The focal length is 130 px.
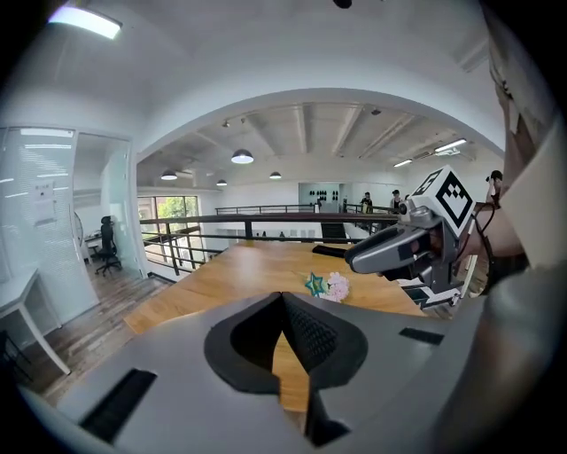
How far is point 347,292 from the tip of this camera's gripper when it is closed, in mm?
412

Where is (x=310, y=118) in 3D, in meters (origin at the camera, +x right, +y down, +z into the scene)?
(0.839, -3.289, 3.324)

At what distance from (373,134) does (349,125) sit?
119.7 centimetres

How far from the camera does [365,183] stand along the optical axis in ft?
19.739

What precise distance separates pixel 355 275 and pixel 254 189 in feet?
22.816

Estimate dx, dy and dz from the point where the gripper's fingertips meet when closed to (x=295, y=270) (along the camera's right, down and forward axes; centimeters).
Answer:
(5.6, 16.7, 54.0)

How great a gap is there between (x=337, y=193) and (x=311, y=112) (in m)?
4.972

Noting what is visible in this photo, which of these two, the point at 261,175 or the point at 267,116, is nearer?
the point at 267,116

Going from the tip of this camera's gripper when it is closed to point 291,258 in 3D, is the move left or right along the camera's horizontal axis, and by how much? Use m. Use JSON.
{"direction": "right", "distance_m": 0.048}

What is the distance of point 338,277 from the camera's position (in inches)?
17.40

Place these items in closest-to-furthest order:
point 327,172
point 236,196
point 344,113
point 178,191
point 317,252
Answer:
point 317,252 < point 344,113 < point 178,191 < point 327,172 < point 236,196

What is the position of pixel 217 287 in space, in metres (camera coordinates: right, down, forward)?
(-0.278, 0.258, 0.507)

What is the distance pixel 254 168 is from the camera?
6328mm

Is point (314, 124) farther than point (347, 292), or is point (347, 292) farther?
point (314, 124)

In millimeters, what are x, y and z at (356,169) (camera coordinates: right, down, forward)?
(3650, -2845, 5806)

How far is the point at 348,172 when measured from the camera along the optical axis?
5.912 metres

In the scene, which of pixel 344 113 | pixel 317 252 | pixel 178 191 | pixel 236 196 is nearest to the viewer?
pixel 317 252

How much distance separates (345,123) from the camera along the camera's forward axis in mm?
3321

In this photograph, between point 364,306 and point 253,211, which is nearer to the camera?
point 364,306

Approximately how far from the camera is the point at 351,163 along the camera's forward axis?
5.777 meters

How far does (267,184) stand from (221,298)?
6871mm

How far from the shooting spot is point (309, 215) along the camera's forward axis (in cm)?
116.4

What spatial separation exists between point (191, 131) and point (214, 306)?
1992 mm

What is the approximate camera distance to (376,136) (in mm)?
3583

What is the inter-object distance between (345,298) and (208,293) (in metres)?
0.530

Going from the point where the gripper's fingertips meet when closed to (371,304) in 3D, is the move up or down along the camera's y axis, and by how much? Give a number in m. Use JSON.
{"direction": "down", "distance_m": 0.218}

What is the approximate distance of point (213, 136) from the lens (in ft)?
11.271
